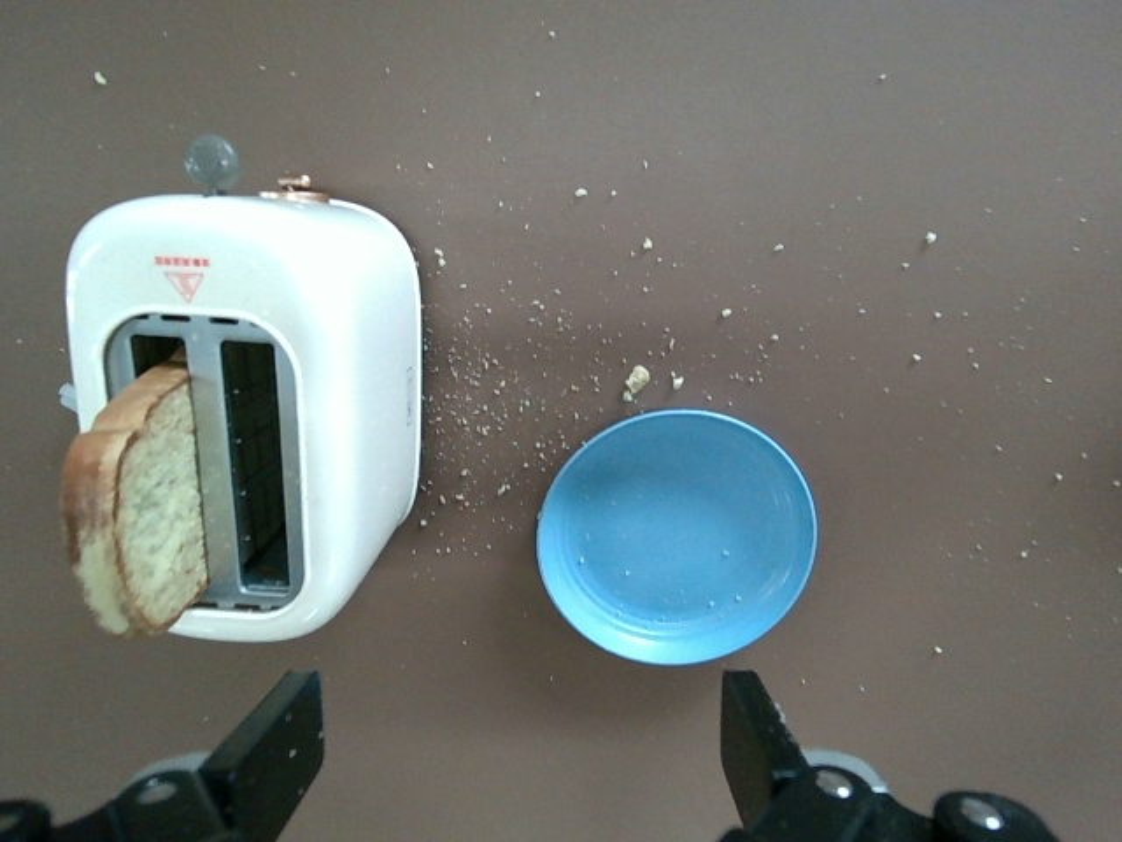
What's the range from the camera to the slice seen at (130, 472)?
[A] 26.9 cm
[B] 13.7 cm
A
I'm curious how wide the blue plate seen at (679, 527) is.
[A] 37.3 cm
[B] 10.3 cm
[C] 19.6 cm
C
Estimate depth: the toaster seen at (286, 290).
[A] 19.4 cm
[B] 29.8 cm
B
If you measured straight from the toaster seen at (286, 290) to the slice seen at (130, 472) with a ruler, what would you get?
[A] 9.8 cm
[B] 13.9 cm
A
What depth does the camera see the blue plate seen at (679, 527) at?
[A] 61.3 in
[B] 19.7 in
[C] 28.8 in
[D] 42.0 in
B
